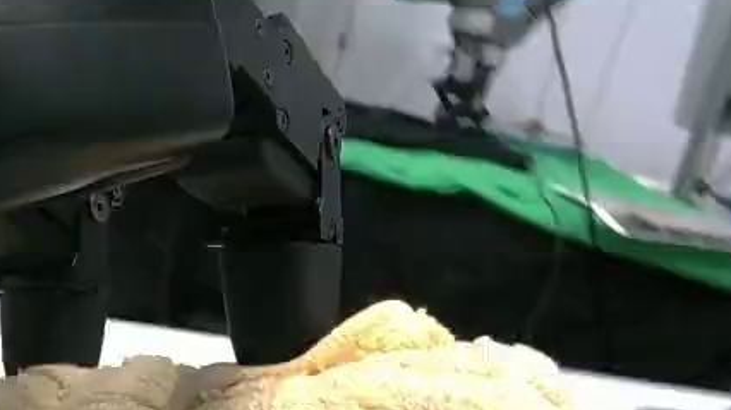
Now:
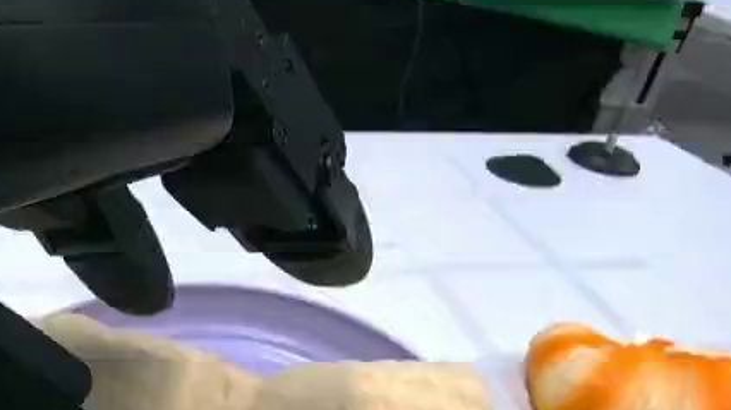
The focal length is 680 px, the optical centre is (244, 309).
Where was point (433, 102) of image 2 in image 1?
[563, 339]
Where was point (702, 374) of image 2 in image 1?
out of view
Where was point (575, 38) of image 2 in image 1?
[720, 297]
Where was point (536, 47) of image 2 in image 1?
[676, 300]
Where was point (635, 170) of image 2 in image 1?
out of view
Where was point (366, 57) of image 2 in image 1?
[499, 287]
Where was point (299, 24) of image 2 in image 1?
[436, 248]
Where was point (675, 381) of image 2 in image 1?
out of view
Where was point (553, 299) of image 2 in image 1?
out of view
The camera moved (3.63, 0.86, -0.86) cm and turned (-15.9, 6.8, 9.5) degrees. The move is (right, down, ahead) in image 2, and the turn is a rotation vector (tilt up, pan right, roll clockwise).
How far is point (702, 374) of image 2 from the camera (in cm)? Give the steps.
Same point in image 1: out of view, so can't triangulate
Estimated depth ≈ 25.8 cm
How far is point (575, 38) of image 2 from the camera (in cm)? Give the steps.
Same point in image 1: (720, 297)
Lens distortion: too large to triangulate
Estimated depth ≈ 79.5 cm
